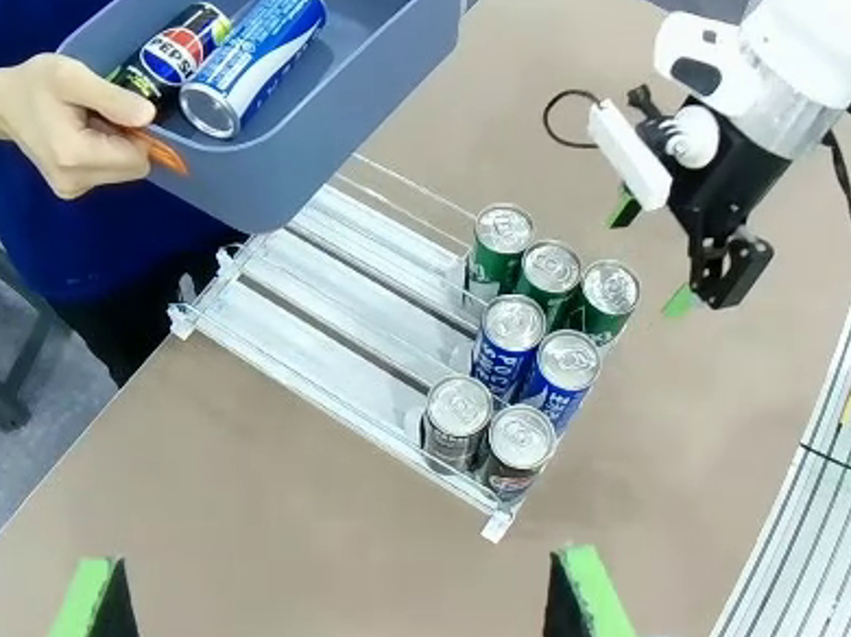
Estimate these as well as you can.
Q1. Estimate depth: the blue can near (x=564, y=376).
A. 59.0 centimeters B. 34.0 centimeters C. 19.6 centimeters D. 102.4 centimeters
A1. A. 59.0 centimeters

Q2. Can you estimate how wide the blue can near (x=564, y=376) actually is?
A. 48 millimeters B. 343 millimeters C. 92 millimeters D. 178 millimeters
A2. A. 48 millimeters

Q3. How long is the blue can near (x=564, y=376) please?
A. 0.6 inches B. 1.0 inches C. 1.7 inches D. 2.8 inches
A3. D. 2.8 inches

